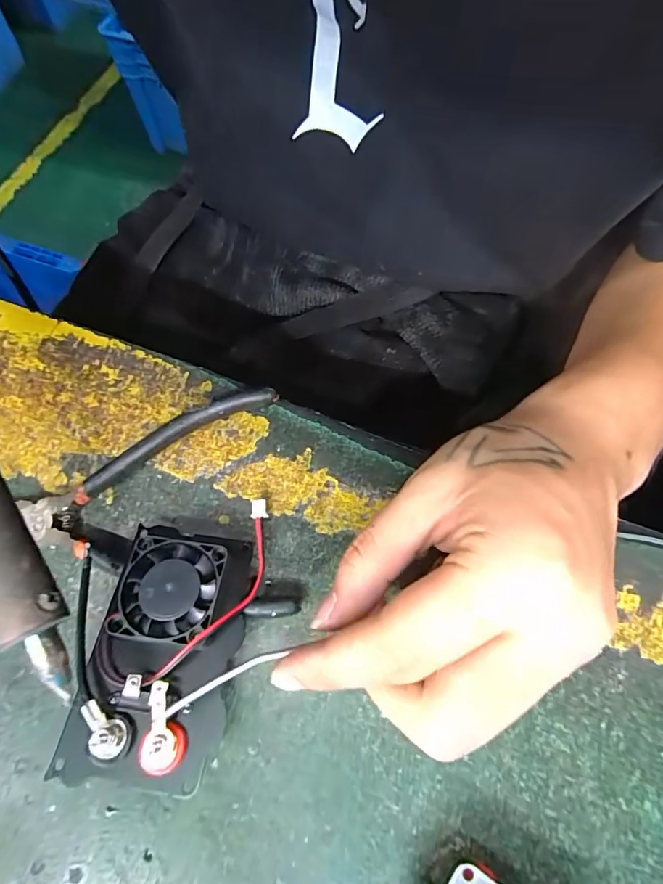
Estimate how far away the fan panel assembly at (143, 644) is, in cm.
18.3
